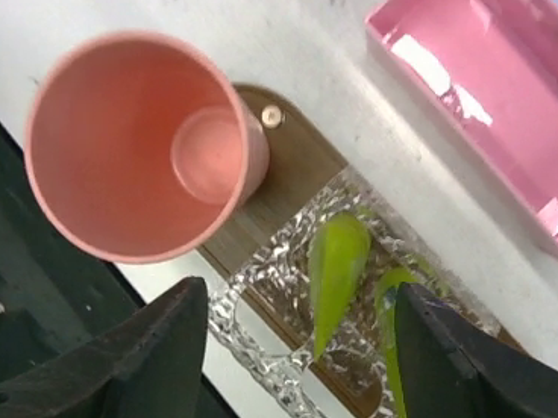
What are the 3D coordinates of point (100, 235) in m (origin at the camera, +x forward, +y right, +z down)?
(0.242, -0.071, 0.011)

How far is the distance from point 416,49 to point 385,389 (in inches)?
7.90

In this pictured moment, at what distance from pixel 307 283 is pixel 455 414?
18.1 centimetres

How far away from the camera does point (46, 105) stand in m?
0.236

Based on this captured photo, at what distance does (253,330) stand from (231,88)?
11.6 centimetres

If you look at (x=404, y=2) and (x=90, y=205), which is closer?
(x=90, y=205)

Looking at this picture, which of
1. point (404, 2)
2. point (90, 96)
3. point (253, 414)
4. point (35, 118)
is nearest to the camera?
point (35, 118)

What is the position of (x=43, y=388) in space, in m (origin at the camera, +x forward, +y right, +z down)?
(0.081, -0.031, 0.024)

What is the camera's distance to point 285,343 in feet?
0.903

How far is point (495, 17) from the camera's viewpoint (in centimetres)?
34.2

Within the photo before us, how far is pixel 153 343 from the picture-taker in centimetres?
10.0

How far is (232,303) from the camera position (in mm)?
276

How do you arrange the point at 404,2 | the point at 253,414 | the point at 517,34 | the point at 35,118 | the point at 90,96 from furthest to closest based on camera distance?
the point at 253,414, the point at 517,34, the point at 404,2, the point at 90,96, the point at 35,118

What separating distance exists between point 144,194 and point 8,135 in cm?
16.0

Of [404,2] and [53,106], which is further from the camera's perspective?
[404,2]

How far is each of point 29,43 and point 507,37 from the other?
30.1 centimetres

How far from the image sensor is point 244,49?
37.5 cm

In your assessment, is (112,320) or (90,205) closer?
(90,205)

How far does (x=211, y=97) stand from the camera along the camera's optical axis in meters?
0.326

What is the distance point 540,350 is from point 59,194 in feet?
0.949

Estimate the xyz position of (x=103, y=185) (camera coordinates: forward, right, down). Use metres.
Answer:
(0.272, -0.078, -0.010)

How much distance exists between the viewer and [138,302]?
1.316ft

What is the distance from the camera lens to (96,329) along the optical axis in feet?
1.322
